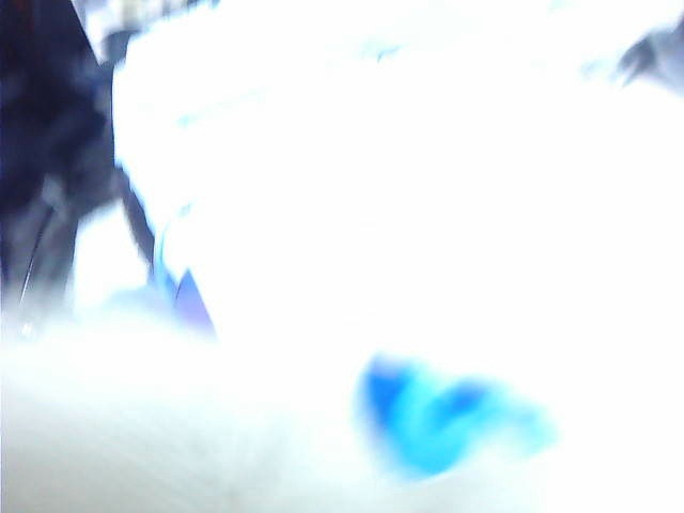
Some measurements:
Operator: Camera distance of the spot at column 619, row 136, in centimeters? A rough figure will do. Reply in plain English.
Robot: Measured from the camera, the spot at column 619, row 136 is 41 centimeters away.
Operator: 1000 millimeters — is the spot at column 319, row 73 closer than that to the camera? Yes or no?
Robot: Yes
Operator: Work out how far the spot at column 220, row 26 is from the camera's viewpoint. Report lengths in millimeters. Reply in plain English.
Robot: The z-distance from the camera to the spot at column 220, row 26 is 550 millimeters.
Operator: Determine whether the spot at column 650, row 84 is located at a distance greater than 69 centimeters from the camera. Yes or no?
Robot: No
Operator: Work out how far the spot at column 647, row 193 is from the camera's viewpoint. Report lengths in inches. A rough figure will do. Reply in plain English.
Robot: From the lens, the spot at column 647, row 193 is about 14 inches away.
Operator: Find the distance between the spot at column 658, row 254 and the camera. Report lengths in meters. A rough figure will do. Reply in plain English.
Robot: Looking through the camera, the spot at column 658, row 254 is about 0.33 meters away.
